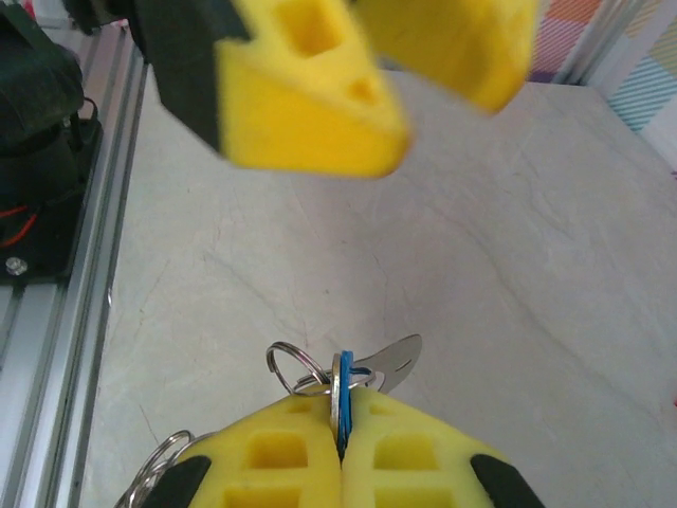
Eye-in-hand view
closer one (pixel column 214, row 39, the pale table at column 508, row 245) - pixel column 214, row 39
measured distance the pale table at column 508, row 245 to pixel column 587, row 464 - 8.4 inches
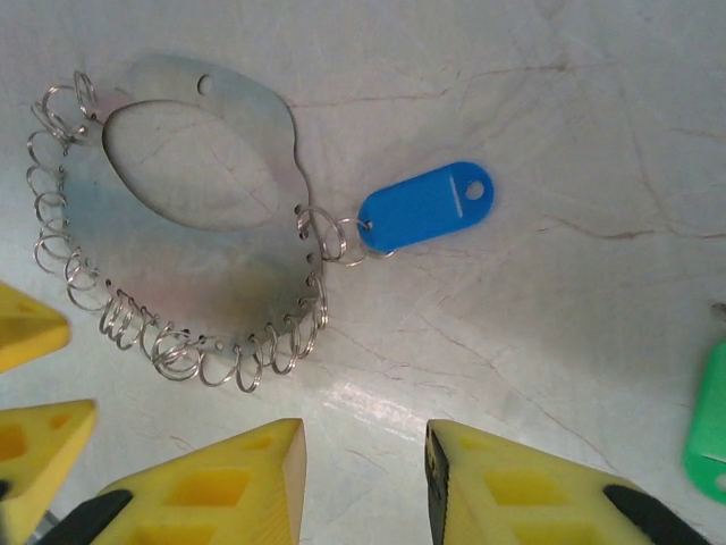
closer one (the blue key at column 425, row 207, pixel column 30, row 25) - the blue key at column 425, row 207
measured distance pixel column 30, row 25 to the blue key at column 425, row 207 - 10.1 inches
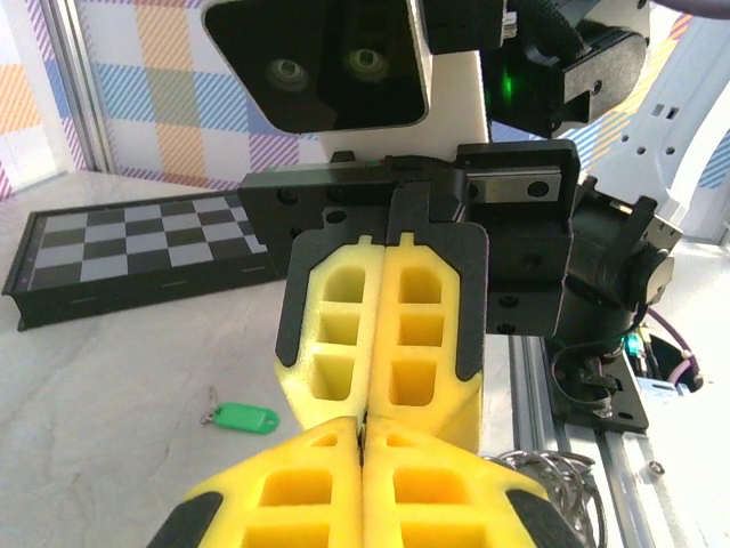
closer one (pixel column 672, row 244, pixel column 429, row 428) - pixel column 429, row 428
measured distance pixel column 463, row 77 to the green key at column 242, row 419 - 11.3 inches
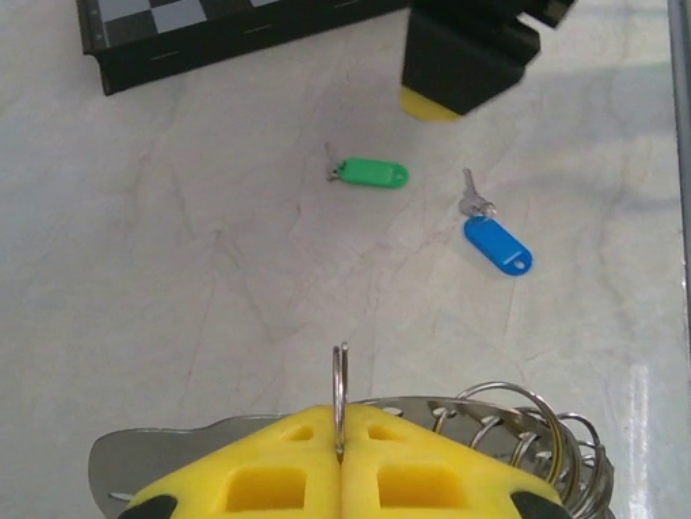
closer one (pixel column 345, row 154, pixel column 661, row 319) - pixel column 661, row 319
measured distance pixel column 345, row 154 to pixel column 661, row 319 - 8.7 inches
